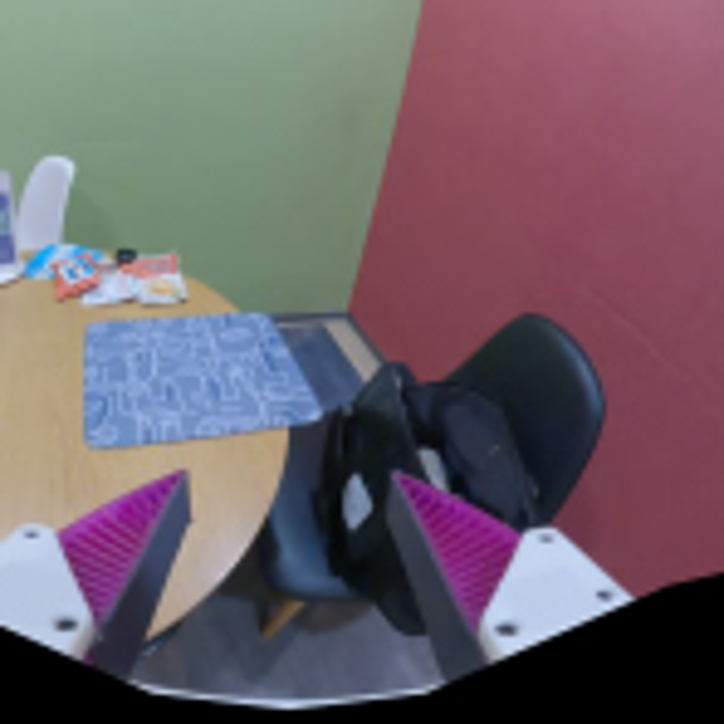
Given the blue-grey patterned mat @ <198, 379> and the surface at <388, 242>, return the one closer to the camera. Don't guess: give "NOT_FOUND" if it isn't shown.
the blue-grey patterned mat @ <198, 379>

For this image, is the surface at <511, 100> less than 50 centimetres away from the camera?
no

